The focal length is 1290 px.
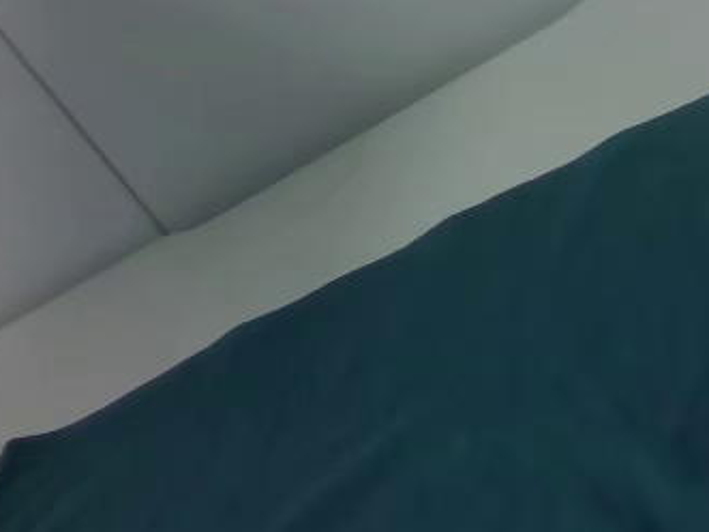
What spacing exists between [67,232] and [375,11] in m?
0.320

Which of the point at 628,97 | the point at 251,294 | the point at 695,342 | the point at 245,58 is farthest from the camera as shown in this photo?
the point at 245,58

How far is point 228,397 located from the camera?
714 mm

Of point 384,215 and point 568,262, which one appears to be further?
point 384,215

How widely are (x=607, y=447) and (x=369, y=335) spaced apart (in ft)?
0.691

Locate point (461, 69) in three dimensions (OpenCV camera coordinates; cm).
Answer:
(7.6, -13.8, 90.8)

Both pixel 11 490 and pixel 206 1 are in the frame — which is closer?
pixel 11 490

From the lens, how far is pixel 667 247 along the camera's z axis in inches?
21.78

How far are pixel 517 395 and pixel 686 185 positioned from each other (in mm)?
130

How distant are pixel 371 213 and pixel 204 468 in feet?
0.692

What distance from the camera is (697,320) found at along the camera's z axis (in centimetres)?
50.1

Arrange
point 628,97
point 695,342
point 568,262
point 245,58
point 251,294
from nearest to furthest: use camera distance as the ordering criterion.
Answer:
point 695,342 → point 568,262 → point 628,97 → point 251,294 → point 245,58

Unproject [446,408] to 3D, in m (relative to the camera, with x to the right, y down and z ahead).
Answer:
(0.040, 0.061, 0.564)

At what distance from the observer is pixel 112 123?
3.188 feet

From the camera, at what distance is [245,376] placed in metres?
0.720

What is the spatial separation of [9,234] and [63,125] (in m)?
0.119

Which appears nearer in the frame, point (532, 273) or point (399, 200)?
point (532, 273)

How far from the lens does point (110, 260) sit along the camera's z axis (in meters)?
1.050

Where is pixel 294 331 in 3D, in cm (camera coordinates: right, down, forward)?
(-3.3, 3.6, 72.7)

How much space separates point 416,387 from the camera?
1.950ft

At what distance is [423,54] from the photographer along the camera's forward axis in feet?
2.971

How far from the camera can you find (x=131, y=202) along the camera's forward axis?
1012 millimetres

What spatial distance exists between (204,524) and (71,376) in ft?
1.035
